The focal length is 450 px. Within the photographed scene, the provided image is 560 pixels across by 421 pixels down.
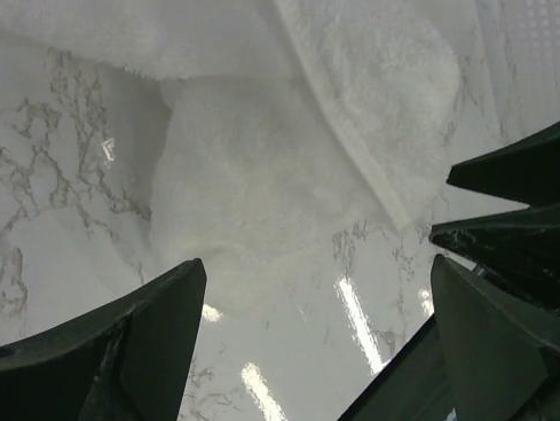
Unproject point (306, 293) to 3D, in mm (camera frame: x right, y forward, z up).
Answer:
(21, 345, -63)

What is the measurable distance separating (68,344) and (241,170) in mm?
214

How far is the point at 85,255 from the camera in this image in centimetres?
25.2

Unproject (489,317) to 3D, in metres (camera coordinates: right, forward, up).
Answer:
(0.046, 0.094, -0.023)

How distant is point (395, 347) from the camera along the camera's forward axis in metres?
0.42

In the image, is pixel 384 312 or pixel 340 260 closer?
pixel 340 260

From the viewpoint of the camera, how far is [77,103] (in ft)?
0.79

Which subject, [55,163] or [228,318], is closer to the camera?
[55,163]

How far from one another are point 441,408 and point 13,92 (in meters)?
0.47

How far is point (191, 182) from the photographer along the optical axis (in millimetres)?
277

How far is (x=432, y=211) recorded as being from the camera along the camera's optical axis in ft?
1.39

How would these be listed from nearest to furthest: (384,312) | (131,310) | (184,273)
(131,310), (184,273), (384,312)

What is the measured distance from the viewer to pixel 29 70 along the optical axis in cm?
22.7

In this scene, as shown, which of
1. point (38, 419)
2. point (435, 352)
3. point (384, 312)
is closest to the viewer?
point (38, 419)

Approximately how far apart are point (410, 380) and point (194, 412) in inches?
8.95

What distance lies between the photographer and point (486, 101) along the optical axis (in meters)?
0.46

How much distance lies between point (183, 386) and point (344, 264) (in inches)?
9.74

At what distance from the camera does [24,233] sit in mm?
234

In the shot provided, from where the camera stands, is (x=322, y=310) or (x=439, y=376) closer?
(x=322, y=310)

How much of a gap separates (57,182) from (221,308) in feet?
0.41

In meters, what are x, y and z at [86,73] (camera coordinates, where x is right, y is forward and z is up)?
(-0.100, 0.241, 0.071)

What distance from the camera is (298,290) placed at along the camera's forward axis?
1.115 feet

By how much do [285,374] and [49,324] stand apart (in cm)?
17.2
